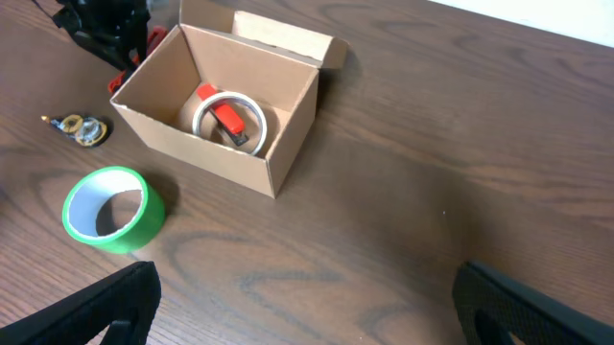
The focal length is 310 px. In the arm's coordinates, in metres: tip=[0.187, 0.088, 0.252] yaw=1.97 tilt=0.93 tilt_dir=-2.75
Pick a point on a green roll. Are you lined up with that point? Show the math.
Green roll: pixel (113, 180)
Spot straight below the gripper: (303, 325)
Offset right in the image ≈ -0.227 m
Offset up in the image ≈ 0.151 m
Image right, in the arm's axes = (cos(yaw), sin(yaw)) = (cos(1.97), sin(1.97)) = (-0.389, 0.921)
Image up, in the arm's axes = (-sin(yaw), cos(yaw)) = (-0.921, -0.389)
Move = offset right · image right + offset up · image up = -0.227 · (-0.389, 0.921) + 0.151 · (-0.921, -0.389) = (-0.051, -0.268) m
Target = tip + move = (0.187, 0.088) + (-0.051, -0.268) = (0.136, -0.180) m
Length of the move = √((-0.051)² + (-0.268)²) = 0.273 m
Lined up (within 0.02 m)? 0.273 ≥ 0.02, so no
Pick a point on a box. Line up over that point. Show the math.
Box: pixel (228, 48)
Spot straight below the gripper: (303, 325)
Offset right in the image ≈ -0.097 m
Offset up in the image ≈ 0.309 m
Image right, in the arm's axes = (cos(yaw), sin(yaw)) = (cos(1.97), sin(1.97)) = (-0.389, 0.921)
Image up, in the arm's axes = (-sin(yaw), cos(yaw)) = (-0.921, -0.389)
Move = offset right · image right + offset up · image up = -0.097 · (-0.389, 0.921) + 0.309 · (-0.921, -0.389) = (-0.247, -0.210) m
Target = tip + move = (0.187, 0.088) + (-0.247, -0.210) = (-0.060, -0.122) m
Length of the move = √((-0.247)² + (-0.210)²) = 0.324 m
Lined up before moving (within 0.02 m)? 0.324 ≥ 0.02, so no
